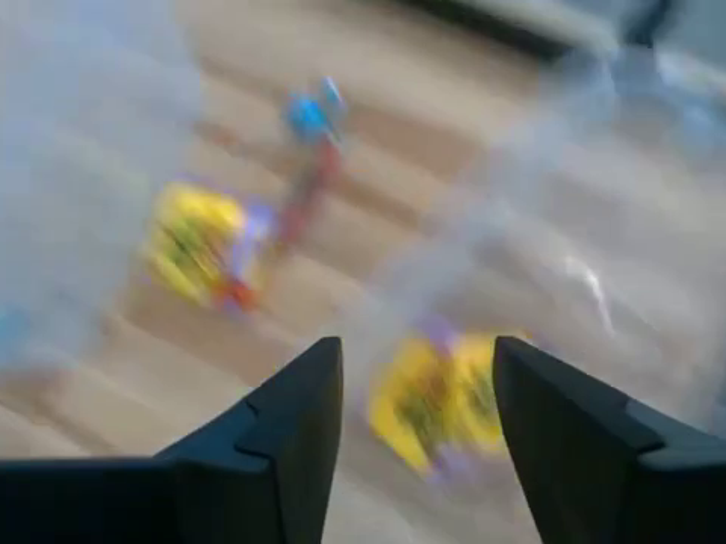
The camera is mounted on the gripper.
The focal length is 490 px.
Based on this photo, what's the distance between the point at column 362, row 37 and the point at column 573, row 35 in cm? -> About 14.3 cm.
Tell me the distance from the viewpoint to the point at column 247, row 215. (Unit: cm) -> About 33.7 cm.
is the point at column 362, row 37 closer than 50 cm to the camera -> Yes.
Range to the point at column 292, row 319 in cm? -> About 32.7 cm.
